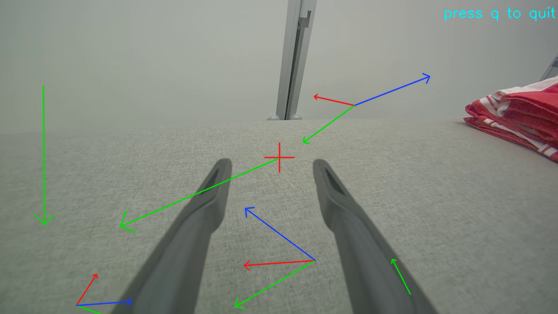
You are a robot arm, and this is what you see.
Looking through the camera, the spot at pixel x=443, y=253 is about 0.141 m away.
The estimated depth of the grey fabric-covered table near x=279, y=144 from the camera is 0.247 m.
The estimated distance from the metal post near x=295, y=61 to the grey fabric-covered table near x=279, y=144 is 0.402 m.
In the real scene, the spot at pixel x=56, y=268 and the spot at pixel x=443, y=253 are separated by 0.233 m, point to point.
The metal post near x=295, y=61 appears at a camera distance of 0.565 m.
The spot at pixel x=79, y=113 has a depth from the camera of 0.486 m.
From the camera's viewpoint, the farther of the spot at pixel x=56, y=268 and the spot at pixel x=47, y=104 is the spot at pixel x=47, y=104.
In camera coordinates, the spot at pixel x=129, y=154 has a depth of 0.207 m.
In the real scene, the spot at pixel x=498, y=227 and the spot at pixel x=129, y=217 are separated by 0.277 m, point to point.
